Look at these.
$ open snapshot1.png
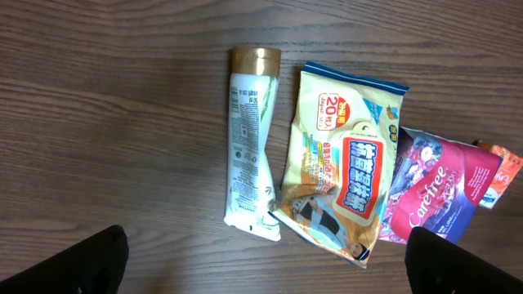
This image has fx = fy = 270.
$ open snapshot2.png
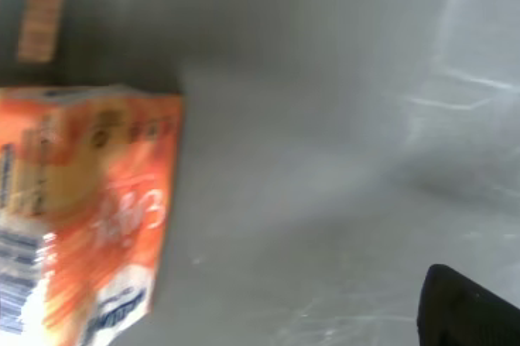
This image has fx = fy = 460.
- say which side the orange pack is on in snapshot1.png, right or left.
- Right
